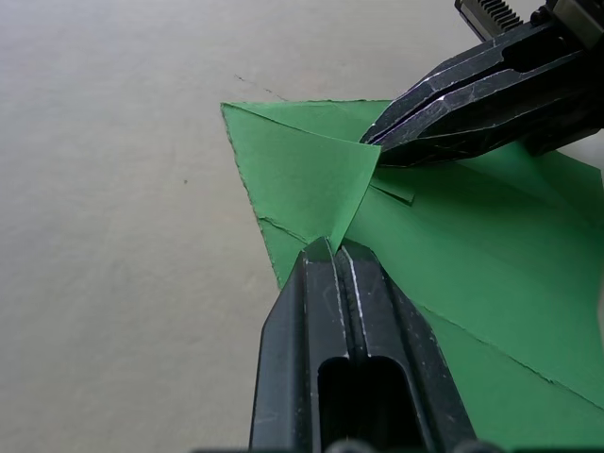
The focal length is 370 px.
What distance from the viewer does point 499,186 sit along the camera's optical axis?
0.13m

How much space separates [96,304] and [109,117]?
0.06 m

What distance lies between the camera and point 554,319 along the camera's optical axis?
10.6cm

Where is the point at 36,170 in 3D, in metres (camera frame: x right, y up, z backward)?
(-0.072, 0.015, -0.099)

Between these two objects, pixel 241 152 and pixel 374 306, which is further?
pixel 241 152

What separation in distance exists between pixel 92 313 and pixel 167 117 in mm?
67

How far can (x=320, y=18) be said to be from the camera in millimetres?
180

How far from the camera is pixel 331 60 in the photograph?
0.16 metres

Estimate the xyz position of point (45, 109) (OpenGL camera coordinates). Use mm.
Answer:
(-77, 35, -111)

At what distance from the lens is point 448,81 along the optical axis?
115 mm

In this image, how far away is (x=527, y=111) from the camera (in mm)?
113

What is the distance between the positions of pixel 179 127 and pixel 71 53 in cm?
4.9

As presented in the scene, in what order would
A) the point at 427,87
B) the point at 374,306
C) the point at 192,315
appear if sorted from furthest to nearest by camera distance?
1. the point at 427,87
2. the point at 192,315
3. the point at 374,306

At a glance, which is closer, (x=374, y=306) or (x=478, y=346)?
(x=374, y=306)

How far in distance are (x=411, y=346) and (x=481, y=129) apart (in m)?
0.08

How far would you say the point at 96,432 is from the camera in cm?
7.2

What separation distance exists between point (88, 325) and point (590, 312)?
0.453 ft

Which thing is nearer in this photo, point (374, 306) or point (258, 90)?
point (374, 306)

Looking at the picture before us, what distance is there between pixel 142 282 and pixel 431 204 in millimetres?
90

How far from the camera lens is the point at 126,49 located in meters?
0.14

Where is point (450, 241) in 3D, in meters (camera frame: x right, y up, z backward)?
(0.046, -0.005, -0.114)

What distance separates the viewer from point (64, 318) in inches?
3.19

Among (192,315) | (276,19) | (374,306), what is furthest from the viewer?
(276,19)
